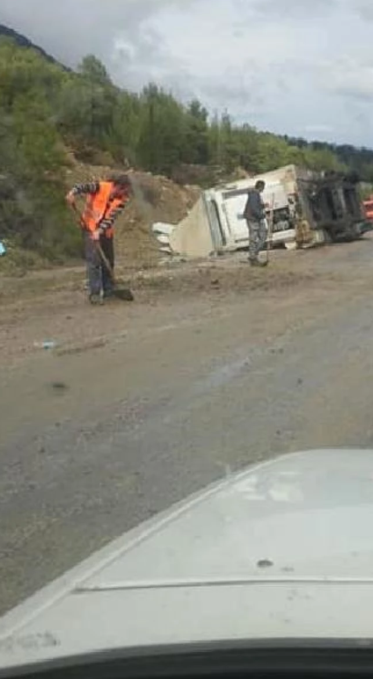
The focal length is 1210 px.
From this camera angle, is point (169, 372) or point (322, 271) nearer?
point (169, 372)

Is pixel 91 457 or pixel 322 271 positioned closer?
pixel 91 457

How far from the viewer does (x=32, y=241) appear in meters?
26.2

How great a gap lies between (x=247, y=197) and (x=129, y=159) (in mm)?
24718

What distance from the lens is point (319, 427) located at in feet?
27.4

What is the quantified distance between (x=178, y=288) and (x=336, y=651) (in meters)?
19.4

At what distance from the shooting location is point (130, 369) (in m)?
11.5

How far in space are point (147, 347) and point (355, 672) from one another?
11076mm

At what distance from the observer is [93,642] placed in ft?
8.16

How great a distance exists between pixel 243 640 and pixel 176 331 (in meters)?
12.5

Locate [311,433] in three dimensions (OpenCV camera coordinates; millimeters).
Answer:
(838, 628, 8141)

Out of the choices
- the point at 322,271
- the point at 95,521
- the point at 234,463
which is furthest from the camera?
the point at 322,271

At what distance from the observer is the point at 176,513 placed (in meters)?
3.70

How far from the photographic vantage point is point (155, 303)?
18.6 meters

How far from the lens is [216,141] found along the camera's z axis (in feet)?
245

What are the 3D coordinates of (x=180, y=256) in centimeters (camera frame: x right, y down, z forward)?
(-17, -235, 3447)

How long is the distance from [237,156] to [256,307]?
6087 centimetres

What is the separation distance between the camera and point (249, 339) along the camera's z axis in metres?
13.8

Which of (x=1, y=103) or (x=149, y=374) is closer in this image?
(x=149, y=374)

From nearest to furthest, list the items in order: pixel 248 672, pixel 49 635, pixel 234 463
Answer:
pixel 248 672 → pixel 49 635 → pixel 234 463

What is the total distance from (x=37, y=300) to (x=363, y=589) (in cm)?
1635

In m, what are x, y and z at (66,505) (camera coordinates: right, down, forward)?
(-0.63, 0.86, 6.47)

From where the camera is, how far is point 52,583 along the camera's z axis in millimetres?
3116
